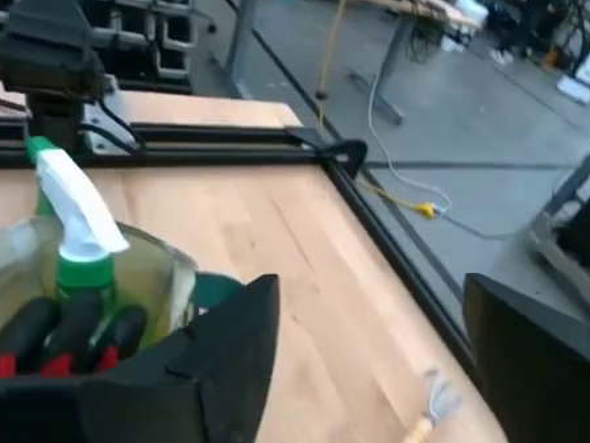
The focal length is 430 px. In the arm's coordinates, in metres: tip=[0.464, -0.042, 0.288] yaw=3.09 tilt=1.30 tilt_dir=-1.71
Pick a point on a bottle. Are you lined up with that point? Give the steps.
Bottle: pixel (69, 195)
Where the gripper would land if it went straight down: below the image
Offset right in the image ≈ -0.135 m
Offset up in the image ≈ 0.123 m
Image right, in the arm's axes = (cos(yaw), sin(yaw)) = (cos(3.09), sin(3.09)) = (-0.999, 0.052)
Image up, in the arm's axes = (-sin(yaw), cos(yaw)) = (-0.052, -0.999)
Move = offset right × image right + offset up × image up = -0.135 × (-0.999, 0.052) + 0.123 × (-0.052, -0.999) = (0.128, -0.130) m
Target = tip + move = (0.464, -0.042) + (0.128, -0.130) = (0.592, -0.172) m
Length of the move = √(0.128² + (-0.130)²) = 0.182 m
Lined up (within 0.02 m)? 0.182 ≥ 0.02, so no
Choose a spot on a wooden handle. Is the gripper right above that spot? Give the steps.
Wooden handle: pixel (420, 433)
Where the gripper would land if it went straight down: below the image
Offset right in the image ≈ 0.163 m
Offset up in the image ≈ 0.114 m
Image right, in the arm's axes = (cos(yaw), sin(yaw)) = (cos(3.09), sin(3.09)) = (-0.999, 0.052)
Image up, in the arm's axes = (-sin(yaw), cos(yaw)) = (-0.052, -0.999)
Move = offset right × image right + offset up × image up = 0.163 × (-0.999, 0.052) + 0.114 × (-0.052, -0.999) = (-0.169, -0.105) m
Target = tip + move = (0.464, -0.042) + (-0.169, -0.105) = (0.295, -0.147) m
Length of the move = √((-0.169)² + (-0.105)²) = 0.199 m
Lined up (within 0.02 m)? 0.199 ≥ 0.02, so no
